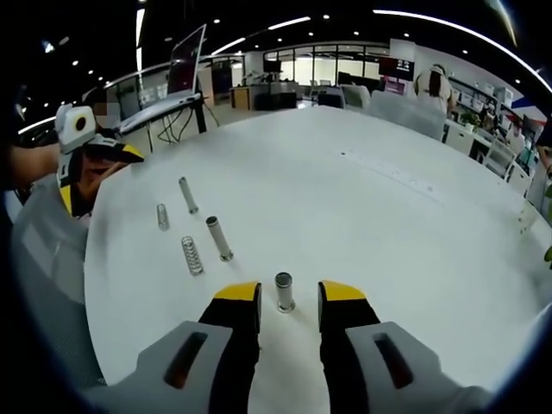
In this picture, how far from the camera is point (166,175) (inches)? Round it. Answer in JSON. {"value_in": 14}
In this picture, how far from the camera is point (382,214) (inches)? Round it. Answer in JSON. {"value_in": 9}
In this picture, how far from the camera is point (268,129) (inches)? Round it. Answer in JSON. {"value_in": 22}
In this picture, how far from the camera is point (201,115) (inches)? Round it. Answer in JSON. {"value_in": 25}
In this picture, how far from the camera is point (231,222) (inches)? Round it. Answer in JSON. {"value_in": 9}
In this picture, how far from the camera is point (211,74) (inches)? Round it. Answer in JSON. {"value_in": 170}
